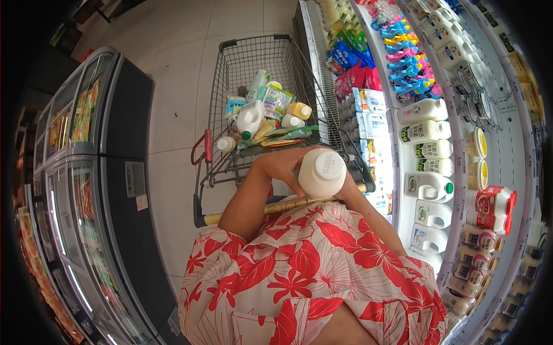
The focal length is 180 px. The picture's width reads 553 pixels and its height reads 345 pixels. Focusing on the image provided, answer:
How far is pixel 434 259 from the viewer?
1.646ft

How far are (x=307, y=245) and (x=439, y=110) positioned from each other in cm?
64.0

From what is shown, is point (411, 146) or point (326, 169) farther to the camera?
point (411, 146)

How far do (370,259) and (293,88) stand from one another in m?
0.97

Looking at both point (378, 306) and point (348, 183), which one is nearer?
point (378, 306)

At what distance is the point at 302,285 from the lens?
191mm

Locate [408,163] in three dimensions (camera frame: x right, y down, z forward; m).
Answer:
(0.555, -0.077, 0.640)

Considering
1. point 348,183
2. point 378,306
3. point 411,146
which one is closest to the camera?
point 378,306

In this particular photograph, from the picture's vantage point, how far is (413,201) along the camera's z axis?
0.65 metres

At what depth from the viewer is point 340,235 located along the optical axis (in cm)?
30.9

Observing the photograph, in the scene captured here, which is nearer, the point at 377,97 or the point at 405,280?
the point at 405,280

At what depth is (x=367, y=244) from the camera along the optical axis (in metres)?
0.28

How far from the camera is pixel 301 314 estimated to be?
0.471ft

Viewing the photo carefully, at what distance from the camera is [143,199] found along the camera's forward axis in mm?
1177

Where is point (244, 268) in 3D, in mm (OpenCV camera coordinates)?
(-53, 122, 221)

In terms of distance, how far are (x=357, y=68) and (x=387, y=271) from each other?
94.8cm

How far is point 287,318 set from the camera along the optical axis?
0.14m

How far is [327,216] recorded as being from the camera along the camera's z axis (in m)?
0.35

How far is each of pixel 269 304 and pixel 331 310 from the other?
2.83 inches

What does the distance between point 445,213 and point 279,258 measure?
2.258 ft

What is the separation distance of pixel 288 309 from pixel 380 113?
0.87 meters

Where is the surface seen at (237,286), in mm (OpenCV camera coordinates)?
(-58, 136, 194)

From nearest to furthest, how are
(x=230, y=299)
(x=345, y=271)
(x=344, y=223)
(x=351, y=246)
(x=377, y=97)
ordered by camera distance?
1. (x=230, y=299)
2. (x=345, y=271)
3. (x=351, y=246)
4. (x=344, y=223)
5. (x=377, y=97)
